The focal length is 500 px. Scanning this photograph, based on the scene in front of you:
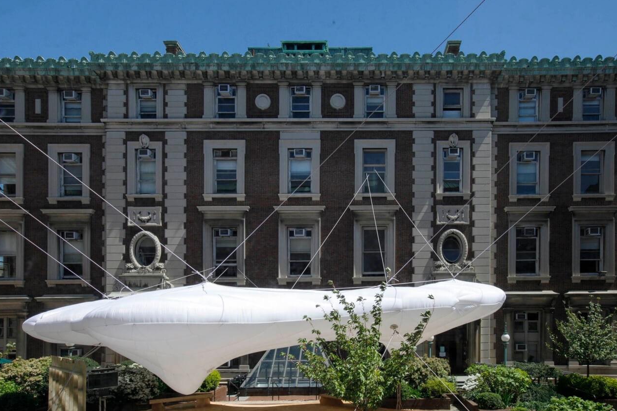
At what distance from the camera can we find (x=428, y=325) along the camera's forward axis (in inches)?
552

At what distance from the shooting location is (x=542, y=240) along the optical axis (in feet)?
72.5

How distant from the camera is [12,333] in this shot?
21.8 meters

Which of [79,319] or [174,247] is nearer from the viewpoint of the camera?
[79,319]

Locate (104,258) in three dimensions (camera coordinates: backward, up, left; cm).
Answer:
(-2210, -231, 897)

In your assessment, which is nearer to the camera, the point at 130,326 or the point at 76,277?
the point at 130,326

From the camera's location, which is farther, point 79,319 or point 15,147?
point 15,147

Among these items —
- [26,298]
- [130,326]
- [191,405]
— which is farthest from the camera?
[26,298]

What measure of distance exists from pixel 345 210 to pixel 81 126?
40.1 ft

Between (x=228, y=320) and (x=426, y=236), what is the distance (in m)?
12.6

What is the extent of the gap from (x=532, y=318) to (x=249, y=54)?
55.6 feet

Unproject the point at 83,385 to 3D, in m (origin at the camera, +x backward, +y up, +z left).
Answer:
(-12.98, -4.65, 5.82)

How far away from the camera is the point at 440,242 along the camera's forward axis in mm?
21700

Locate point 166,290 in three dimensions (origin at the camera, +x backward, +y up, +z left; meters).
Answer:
(-13.77, -2.33, 3.89)

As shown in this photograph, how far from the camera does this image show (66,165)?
22413 millimetres

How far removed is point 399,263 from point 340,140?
6.02 m

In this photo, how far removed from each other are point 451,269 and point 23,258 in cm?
1856

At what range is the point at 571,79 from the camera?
22155 millimetres

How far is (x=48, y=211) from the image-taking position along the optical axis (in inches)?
858

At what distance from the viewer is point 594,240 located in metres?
22.3

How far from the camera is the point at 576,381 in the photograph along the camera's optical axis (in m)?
17.3

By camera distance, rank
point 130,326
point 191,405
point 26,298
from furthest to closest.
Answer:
point 26,298 → point 191,405 → point 130,326

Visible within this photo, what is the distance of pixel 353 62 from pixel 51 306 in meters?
16.8
